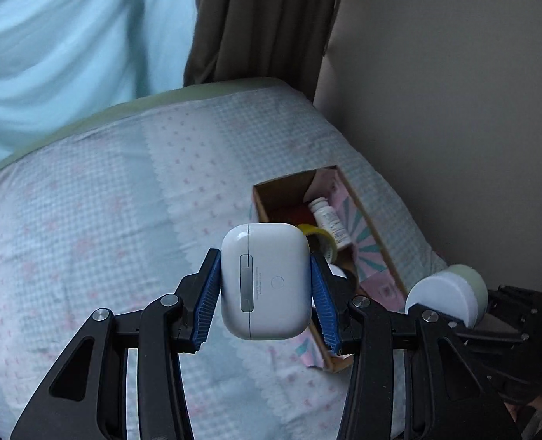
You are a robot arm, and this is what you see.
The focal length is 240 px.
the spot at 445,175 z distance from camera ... 542 mm
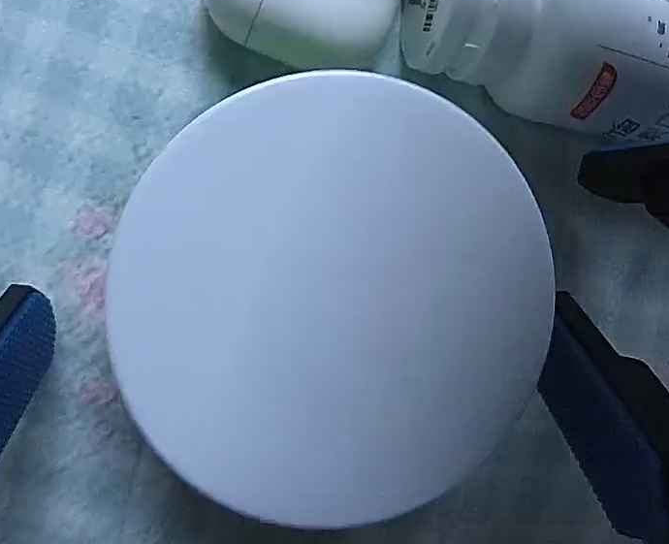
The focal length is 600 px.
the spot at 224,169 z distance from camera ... 79 mm
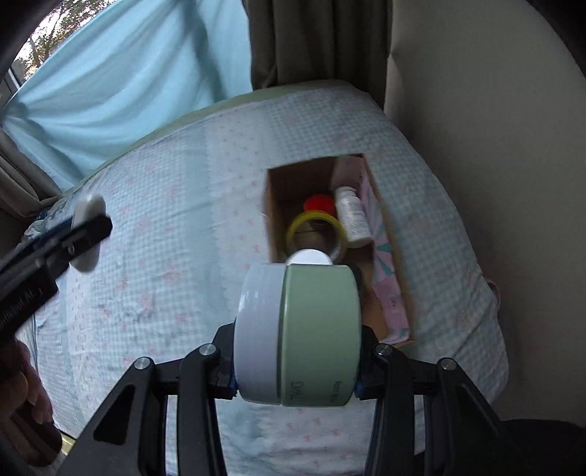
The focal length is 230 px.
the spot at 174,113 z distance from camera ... 762 mm
